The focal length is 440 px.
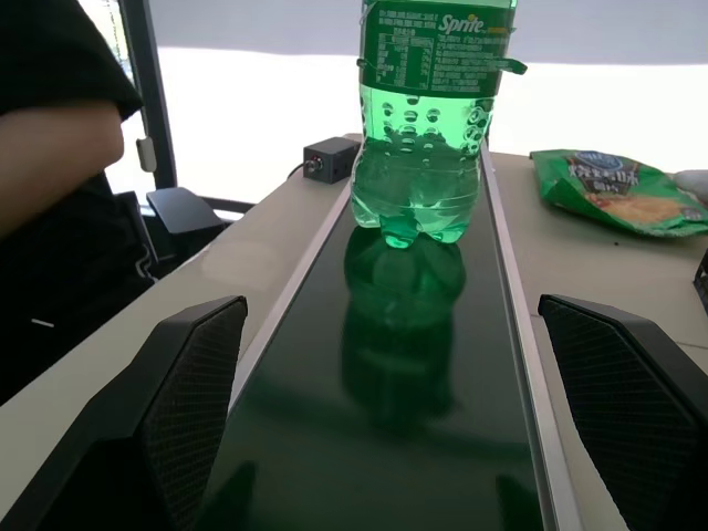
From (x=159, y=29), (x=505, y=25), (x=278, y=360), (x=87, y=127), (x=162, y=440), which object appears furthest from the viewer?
(x=159, y=29)

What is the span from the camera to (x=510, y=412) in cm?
12.4

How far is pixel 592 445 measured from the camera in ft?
0.265

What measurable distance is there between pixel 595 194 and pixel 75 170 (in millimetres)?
517

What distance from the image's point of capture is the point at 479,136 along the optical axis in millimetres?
199

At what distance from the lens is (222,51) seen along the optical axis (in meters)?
0.848

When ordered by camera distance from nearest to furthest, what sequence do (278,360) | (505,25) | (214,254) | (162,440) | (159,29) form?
(162,440) < (278,360) < (505,25) < (214,254) < (159,29)

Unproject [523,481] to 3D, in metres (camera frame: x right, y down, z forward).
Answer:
(0.042, 0.053, 0.106)

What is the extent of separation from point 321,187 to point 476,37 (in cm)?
30.7

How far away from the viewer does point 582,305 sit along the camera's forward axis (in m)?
0.086

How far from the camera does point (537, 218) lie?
1.345 ft

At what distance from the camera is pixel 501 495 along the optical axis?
103 millimetres

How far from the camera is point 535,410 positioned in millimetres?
124

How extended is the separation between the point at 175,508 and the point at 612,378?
7.3 centimetres

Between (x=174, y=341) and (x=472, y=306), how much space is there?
12.1cm

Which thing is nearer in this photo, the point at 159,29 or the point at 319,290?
the point at 319,290

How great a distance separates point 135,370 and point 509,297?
0.144m

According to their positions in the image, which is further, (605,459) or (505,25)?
(505,25)

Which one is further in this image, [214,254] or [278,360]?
[214,254]

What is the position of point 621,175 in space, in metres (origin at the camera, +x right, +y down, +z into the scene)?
(0.282, -0.097, 0.455)

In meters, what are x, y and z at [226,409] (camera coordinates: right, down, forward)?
(-0.026, 0.029, 0.088)

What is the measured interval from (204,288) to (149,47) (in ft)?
2.885

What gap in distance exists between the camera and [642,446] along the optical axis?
0.066 m
